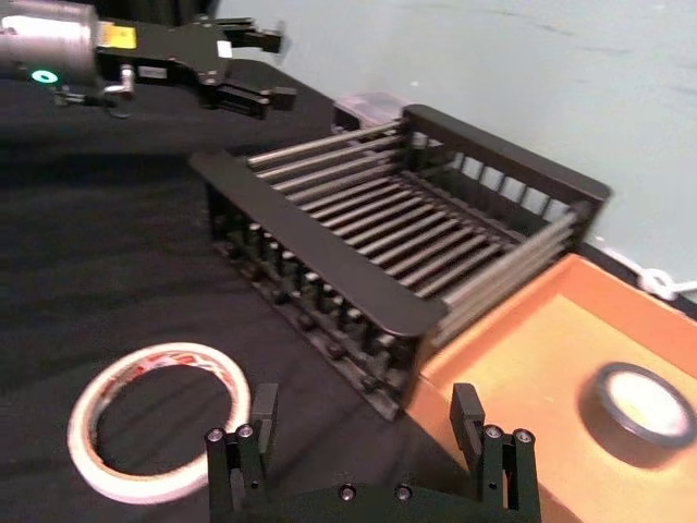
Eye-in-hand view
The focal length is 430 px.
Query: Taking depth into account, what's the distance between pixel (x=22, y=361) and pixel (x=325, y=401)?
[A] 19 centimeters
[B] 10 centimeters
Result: A
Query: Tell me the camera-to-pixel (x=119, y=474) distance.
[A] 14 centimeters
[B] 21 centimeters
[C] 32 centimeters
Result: B
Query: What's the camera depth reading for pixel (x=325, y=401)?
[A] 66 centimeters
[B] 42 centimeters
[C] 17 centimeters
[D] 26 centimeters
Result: D
